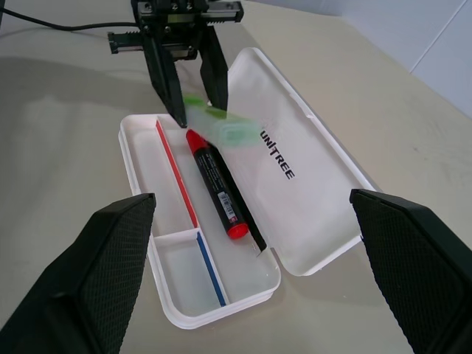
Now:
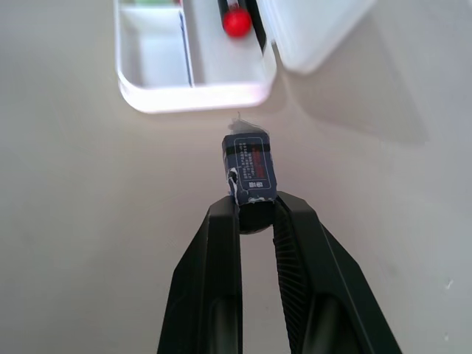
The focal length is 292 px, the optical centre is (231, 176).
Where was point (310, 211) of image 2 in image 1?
on the gripper
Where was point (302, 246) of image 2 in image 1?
on the gripper
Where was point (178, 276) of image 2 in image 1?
on the gripper
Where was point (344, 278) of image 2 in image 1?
on the gripper
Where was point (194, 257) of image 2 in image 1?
on the gripper
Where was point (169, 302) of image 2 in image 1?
on the gripper
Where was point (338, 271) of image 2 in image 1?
on the gripper
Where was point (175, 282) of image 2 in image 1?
on the gripper
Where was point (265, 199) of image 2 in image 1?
out of view
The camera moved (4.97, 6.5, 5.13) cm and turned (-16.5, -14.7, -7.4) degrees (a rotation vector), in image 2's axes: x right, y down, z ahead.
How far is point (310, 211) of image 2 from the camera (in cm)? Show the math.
In image 1: it moves with the camera, so can't triangulate
Estimated depth ≈ 8.1 cm
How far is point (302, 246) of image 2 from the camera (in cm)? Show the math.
In image 1: it moves with the camera, so can't triangulate
Estimated depth ≈ 6.7 cm
